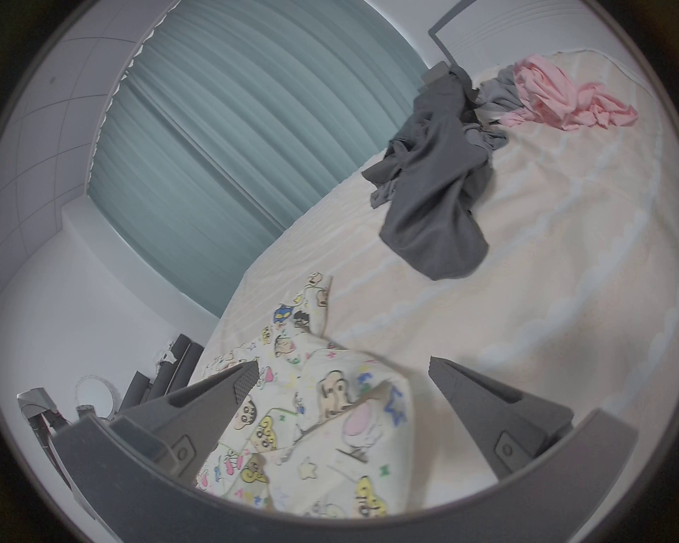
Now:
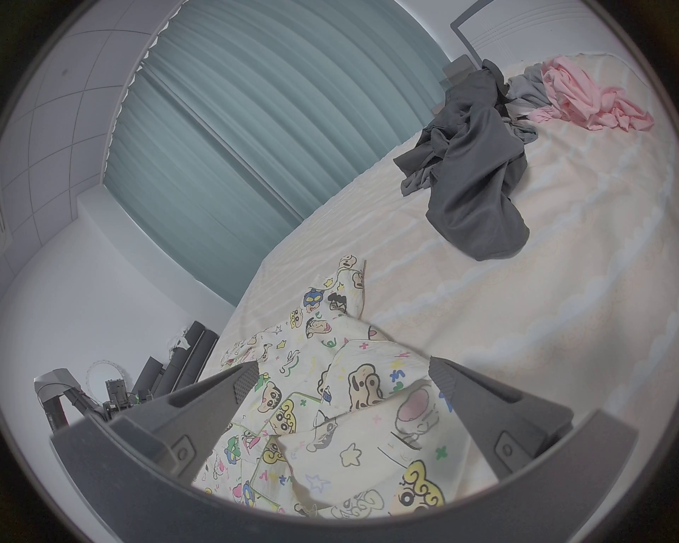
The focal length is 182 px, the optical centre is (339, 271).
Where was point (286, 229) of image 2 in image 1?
[269, 239]
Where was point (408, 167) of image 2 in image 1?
[376, 179]
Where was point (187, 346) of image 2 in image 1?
[173, 359]
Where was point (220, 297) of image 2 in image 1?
[205, 310]
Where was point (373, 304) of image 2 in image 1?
[334, 322]
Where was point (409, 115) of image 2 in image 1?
[387, 124]
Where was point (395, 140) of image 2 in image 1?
[373, 150]
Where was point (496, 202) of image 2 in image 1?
[447, 220]
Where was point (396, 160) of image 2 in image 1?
[364, 173]
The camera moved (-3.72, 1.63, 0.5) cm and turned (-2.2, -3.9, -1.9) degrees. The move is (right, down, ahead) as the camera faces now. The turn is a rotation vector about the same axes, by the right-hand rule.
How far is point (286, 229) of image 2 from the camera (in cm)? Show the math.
Same point in image 1: (269, 239)
Lens distortion: small
With the camera's turn undone = (269, 239) rotated by (2.2, 3.9, 1.9) degrees = (284, 231)
Disparity in x = 284 - 286 = -2 px, too small to triangulate
Depth: about 156.7 cm
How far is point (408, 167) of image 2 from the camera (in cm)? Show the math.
Same point in image 1: (376, 179)
Lens distortion: too large to triangulate
Depth: about 34.5 cm
